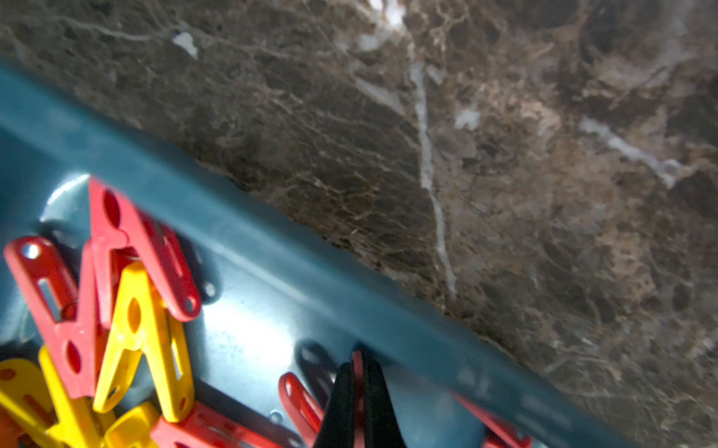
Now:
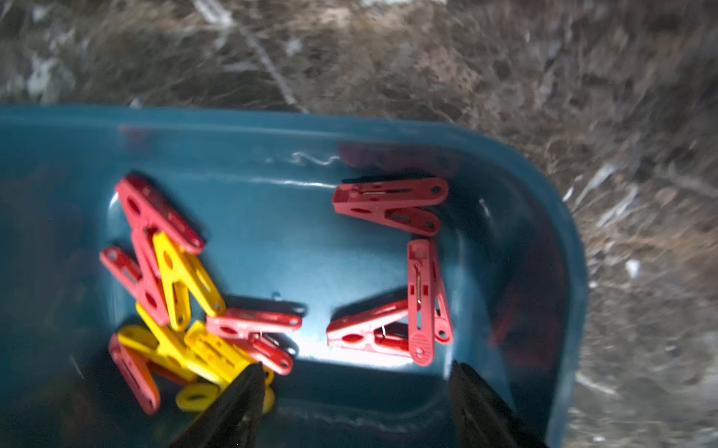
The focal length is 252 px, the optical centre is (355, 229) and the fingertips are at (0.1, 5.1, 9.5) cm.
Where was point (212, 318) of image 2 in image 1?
[169, 424]
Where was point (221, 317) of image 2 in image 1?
[182, 428]
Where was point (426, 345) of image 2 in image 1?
out of view
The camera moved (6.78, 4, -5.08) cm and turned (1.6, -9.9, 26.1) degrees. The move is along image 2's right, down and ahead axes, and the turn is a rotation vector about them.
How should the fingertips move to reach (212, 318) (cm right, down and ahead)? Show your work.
In image 1: (169, 424)
Lens distortion: small
With the camera's turn undone = (169, 424) rotated by (-1.6, 9.9, -26.1) degrees = (321, 470)
Shift in y = 470 - 318 = 152 px
Pixels from centre = 470 - 229 = 241 px
Depth = (focal length × move down - pixels from centre × move ahead) / shift = (252 × 4 - 241 × (-5.08)) / 152 = (1008 - (-1224.28)) / 152 = 2232.28 / 152 = 14.7 cm
Right of the camera ≈ -8.3 cm
Down from the camera ≈ 4.8 cm
From the fingertips = (right, down, depth) - fingertips = (-8.3, 4.8, 14.7) - (0.1, 5.1, 9.5) = (-8.4, -0.3, 5.2) cm
Is that point where the fingertips would close? no
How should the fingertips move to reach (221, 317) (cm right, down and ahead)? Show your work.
In image 1: (182, 428)
Lens distortion: small
With the camera's turn undone = (182, 428) rotated by (-1.6, 9.9, -26.1) degrees = (333, 470)
Shift in y = 470 - 317 = 153 px
Pixels from centre = 470 - 229 = 241 px
Depth = (focal length × move down - pixels from centre × move ahead) / shift = (252 × 4 - 241 × (-5.08)) / 153 = (1008 - (-1224.28)) / 153 = 2232.28 / 153 = 14.6 cm
Right of the camera ≈ -7.8 cm
Down from the camera ≈ 4.8 cm
From the fingertips = (right, down, depth) - fingertips = (-7.8, 4.8, 14.6) - (0.1, 5.1, 9.5) = (-7.9, -0.3, 5.1) cm
Is that point where the fingertips would close? no
